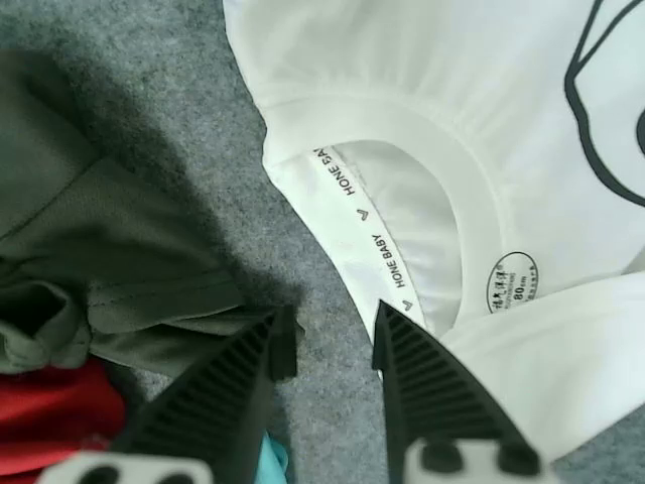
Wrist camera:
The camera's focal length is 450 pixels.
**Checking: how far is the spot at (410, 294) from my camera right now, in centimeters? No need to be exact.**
21 centimeters

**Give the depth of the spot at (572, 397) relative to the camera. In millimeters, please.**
221 millimeters

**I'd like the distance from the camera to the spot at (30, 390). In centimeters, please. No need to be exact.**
19 centimeters

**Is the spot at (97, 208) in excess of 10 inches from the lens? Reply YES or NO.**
NO

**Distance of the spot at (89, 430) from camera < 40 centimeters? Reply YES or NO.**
YES

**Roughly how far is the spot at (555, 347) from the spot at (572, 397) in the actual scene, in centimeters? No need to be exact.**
3 centimeters

